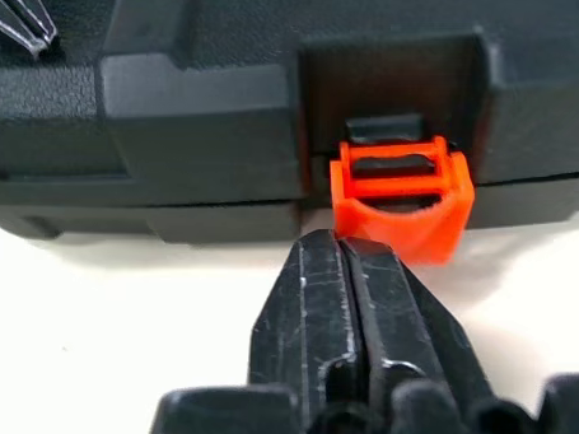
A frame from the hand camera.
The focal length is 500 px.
[request] what is distance of pixel 144,157 to the camera
I need it in centimeters. Number only.
[reply] 10.6
[request] Quick one: depth of pixel 113,107? I need it in centimeters. Number only.
[reply] 9.9
[request] Depth order question: does pixel 453,173 come after pixel 388,306 going away from the camera? (yes/no)
[reply] yes
[request] What distance is there between pixel 493,279 and pixel 388,306? I need it in centimeters. Number only.
[reply] 6.3
